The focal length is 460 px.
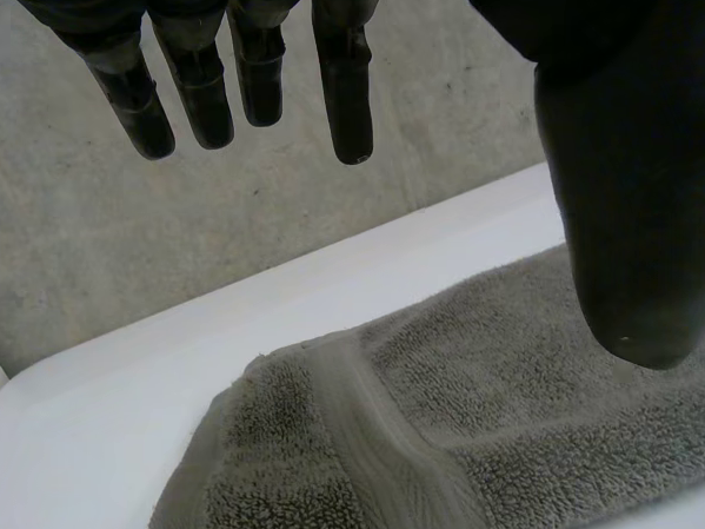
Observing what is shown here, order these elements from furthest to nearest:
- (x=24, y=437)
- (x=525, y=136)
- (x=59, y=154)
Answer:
(x=525, y=136) → (x=59, y=154) → (x=24, y=437)

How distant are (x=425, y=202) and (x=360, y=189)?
3.99 inches

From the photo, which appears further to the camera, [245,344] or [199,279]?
[199,279]

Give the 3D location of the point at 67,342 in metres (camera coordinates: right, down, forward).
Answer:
(-0.354, 0.097, 0.566)

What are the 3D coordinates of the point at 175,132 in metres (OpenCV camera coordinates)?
(-0.214, -0.160, 0.559)

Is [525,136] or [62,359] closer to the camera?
[62,359]

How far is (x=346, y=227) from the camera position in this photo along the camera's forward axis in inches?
25.52

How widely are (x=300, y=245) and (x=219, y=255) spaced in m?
0.108

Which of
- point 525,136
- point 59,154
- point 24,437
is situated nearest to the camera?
point 24,437

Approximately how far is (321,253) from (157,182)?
0.222 m

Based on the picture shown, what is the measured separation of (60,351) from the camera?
56.4 centimetres

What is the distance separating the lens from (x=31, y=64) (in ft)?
1.642

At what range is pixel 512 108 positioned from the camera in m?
0.694

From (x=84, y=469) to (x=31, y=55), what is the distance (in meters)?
0.441

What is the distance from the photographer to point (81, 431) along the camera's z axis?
14.45 inches

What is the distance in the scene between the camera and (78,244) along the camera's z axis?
0.551 meters

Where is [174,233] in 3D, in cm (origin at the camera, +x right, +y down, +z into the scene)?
(-22.4, -3.9, 58.2)

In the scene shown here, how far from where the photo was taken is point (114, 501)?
28.5 centimetres

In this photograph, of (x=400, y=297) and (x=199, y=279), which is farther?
(x=199, y=279)

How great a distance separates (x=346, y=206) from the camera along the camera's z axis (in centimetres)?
64.4

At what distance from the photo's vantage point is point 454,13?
0.638 meters

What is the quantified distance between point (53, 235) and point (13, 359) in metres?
0.162

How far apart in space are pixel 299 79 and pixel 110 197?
275 mm
